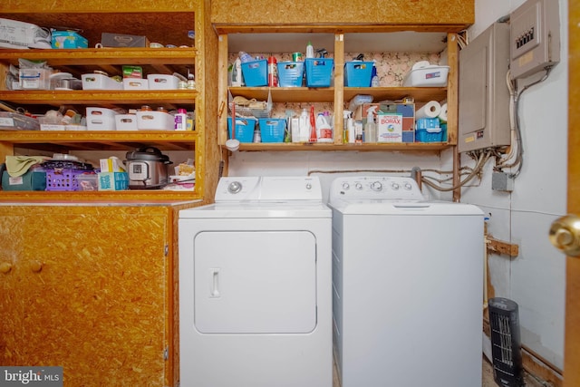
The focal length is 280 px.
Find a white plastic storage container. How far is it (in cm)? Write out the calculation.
Position in the image: (426, 75)
Edges: (403, 79), (448, 73)
Size in the image = √((448 − 403)² + (79 − 73)²) = 45 px
Real size ≈ 27.3 cm
Distance from the camera = focal length × real size / size in the image = 280 × 27.3 / 45 = 169.9 cm
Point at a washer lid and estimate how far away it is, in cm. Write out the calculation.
Position in the image: (406, 208)
Edges: (330, 206), (482, 211)
Size in the image = √((482 − 330)² + (211 − 206)²) = 152 px
Real size ≈ 65.1 cm
Distance from the camera = focal length × real size / size in the image = 280 × 65.1 / 152 = 119.9 cm
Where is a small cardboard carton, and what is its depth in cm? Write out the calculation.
Position in the image: (123, 40)
Edges: (101, 39), (148, 42)
Size in the image = √((148 − 101)² + (42 − 39)²) = 47 px
Real size ≈ 27.1 cm
Distance from the camera = focal length × real size / size in the image = 280 × 27.1 / 47 = 161.4 cm
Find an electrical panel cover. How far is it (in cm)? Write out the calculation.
Position in the image: (485, 91)
Edges: (479, 149), (490, 25)
Size in the image = √((490 − 479)² + (149 − 25)²) = 124 px
Real size ≈ 64.4 cm
Distance from the camera = focal length × real size / size in the image = 280 × 64.4 / 124 = 145.4 cm
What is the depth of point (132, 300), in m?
1.259
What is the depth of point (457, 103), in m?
1.729
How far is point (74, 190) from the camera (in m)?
1.663
